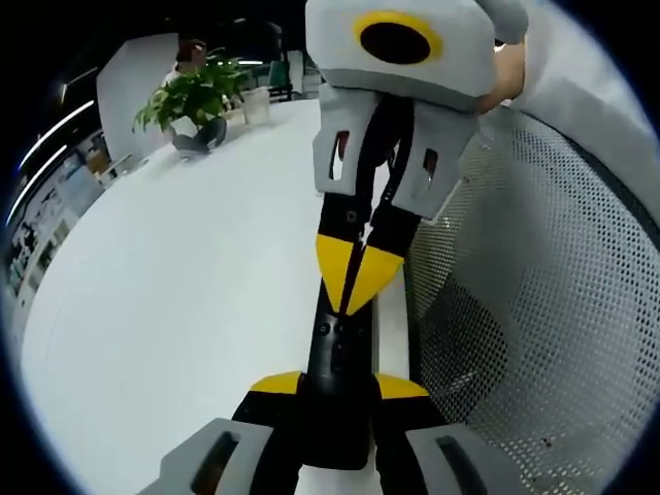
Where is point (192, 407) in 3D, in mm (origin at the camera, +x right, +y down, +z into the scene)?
(-108, 104, 106)

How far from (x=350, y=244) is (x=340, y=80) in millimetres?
88

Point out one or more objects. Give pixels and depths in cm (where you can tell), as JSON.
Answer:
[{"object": "potted plant", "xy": [197, 98]}, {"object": "black remote control", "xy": [338, 356], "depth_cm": 12.8}, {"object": "white table", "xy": [175, 278], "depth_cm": 18.2}]

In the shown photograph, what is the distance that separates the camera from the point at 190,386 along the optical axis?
117 millimetres

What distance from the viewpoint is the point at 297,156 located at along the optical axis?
369mm

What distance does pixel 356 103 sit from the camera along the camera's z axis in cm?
8.8

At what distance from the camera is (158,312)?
0.507 feet

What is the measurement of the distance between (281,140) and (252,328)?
0.462 m

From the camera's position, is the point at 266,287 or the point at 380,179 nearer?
the point at 266,287

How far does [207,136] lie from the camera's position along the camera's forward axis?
17.66 inches

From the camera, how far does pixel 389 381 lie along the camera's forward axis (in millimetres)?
92

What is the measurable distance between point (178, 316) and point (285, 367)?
114mm

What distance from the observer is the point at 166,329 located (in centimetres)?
14.5

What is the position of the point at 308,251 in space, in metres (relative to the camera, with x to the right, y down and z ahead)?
(-0.030, -0.013, 0.206)

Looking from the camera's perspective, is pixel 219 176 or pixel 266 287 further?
pixel 219 176

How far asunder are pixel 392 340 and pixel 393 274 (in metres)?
0.059

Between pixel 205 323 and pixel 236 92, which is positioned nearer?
pixel 205 323

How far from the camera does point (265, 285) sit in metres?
0.180
